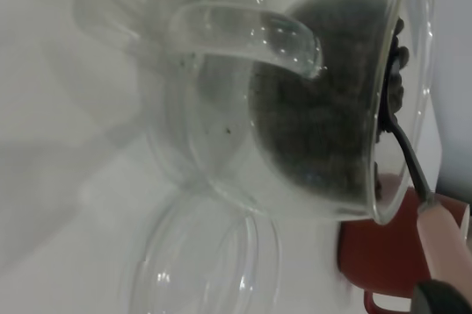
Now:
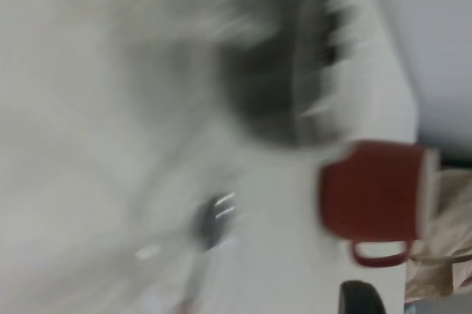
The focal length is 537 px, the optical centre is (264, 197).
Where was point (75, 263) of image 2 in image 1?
[73, 299]
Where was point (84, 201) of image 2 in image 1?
[97, 225]
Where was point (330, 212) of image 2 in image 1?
[353, 257]
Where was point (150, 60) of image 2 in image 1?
[198, 68]
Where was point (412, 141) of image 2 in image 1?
[434, 188]
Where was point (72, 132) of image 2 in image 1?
[96, 141]
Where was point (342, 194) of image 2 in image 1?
[370, 239]
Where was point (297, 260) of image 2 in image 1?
[311, 305]
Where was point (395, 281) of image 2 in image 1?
out of view
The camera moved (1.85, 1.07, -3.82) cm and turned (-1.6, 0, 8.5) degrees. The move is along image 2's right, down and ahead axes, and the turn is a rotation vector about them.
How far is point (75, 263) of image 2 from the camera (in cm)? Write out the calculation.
Match in image 1: (73, 299)
Lens distortion: small
Corrected for the turn = (73, 299) rotated by (1.6, 0, -8.5) degrees = (90, 310)
Shift in y = 310 - 263 = 47 px
Pixels from centre = 310 - 197 = 113 px
Depth = (focal length * move down - pixels from centre * move ahead) / shift = (537 * 1.07 - 113 * (-3.82)) / 47 = (574.59 - (-431.66)) / 47 = 1006.25 / 47 = 21.4 cm
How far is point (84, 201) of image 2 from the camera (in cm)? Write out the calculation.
Match in image 1: (97, 225)
Lens distortion: small
Corrected for the turn = (97, 225) rotated by (1.6, 0, -8.5) degrees = (102, 234)
Shift in y = 234 - 201 = 33 px
Pixels from centre = 234 - 197 = 37 px
Depth = (focal length * move down - pixels from centre * move ahead) / shift = (537 * 1.07 - 37 * (-3.82)) / 33 = (574.59 - (-141.34)) / 33 = 715.93 / 33 = 21.7 cm
